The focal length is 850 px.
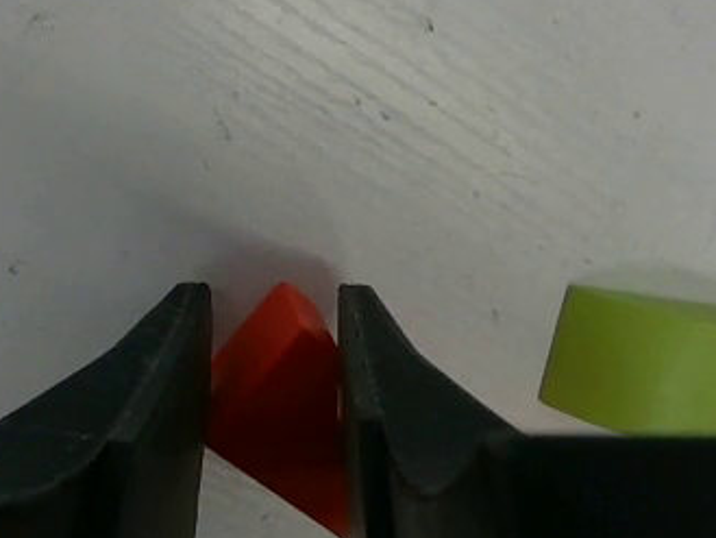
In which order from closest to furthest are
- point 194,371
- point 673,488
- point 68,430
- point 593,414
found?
point 673,488 < point 68,430 < point 194,371 < point 593,414

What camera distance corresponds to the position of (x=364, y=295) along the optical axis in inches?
5.36

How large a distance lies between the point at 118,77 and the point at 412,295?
0.066 meters

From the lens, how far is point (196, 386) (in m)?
0.126

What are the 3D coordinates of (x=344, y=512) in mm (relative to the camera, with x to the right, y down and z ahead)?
(-2, 38, 137)

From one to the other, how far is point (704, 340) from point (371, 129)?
74mm

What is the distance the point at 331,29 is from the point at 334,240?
37 millimetres

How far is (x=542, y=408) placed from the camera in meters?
0.174

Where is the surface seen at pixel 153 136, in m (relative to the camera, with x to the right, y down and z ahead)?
(-0.035, -0.022, 0.140)

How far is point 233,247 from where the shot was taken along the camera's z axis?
0.489 ft

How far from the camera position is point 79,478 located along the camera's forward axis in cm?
6.6

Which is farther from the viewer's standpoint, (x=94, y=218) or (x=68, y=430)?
(x=94, y=218)

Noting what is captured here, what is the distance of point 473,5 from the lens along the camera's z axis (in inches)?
5.83

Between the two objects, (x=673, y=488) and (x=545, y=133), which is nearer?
(x=673, y=488)

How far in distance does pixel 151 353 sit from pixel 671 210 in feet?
0.360

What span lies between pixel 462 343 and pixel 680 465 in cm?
13.1

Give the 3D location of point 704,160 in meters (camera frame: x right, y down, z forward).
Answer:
(0.068, -0.021, 0.168)

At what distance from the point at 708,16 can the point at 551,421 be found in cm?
8.4

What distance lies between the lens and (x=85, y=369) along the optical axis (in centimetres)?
10.2

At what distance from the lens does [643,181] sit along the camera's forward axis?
16.6 cm

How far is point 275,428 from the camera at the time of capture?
0.130 meters

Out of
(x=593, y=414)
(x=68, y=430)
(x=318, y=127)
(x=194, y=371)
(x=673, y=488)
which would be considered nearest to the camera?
(x=673, y=488)

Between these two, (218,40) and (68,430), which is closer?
(68,430)
